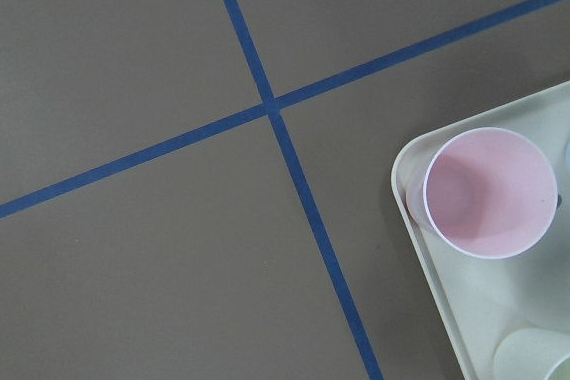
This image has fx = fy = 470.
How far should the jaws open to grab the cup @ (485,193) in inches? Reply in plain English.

Looks like 3.7 inches.

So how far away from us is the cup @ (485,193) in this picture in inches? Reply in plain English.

Approximately 13.3 inches.

